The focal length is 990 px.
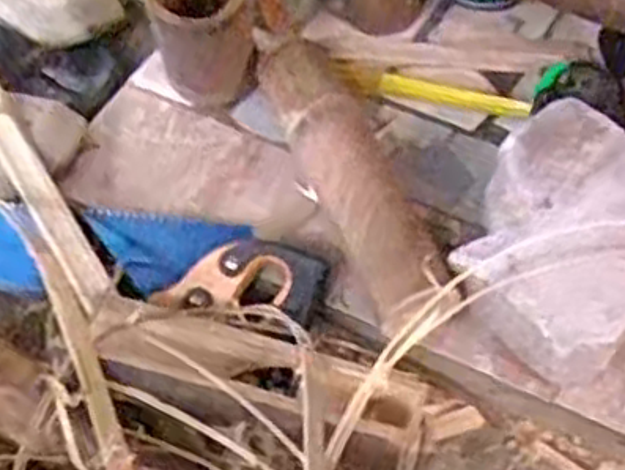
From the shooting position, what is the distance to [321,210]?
85.2 centimetres

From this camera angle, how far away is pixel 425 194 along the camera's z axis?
0.880 metres

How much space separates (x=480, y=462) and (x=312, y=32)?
1.416ft

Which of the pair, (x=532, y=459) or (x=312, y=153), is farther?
(x=312, y=153)

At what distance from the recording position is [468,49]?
977 millimetres

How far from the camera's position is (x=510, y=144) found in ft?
2.733

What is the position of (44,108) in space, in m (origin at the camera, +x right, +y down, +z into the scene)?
(-0.233, -0.110, 0.941)

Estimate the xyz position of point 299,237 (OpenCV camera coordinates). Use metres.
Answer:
(-0.010, 0.002, 0.864)

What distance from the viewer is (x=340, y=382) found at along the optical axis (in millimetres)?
784

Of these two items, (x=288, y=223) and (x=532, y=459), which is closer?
(x=532, y=459)

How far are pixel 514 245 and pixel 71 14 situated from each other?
1.616 ft

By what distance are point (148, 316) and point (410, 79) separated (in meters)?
0.334

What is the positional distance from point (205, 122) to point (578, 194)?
1.169 feet

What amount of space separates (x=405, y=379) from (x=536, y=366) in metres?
0.108

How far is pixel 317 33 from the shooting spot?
95.3cm

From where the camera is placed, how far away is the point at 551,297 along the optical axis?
0.734m

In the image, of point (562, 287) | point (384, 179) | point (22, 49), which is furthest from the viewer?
point (22, 49)

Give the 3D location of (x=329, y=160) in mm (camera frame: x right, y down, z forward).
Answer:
(16, -62, 846)

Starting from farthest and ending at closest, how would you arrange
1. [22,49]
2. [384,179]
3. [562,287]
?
[22,49], [384,179], [562,287]

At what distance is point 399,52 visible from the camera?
0.960 m

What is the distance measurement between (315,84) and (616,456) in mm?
400

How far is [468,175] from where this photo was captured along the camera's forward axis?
892 mm

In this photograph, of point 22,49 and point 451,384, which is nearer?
point 451,384
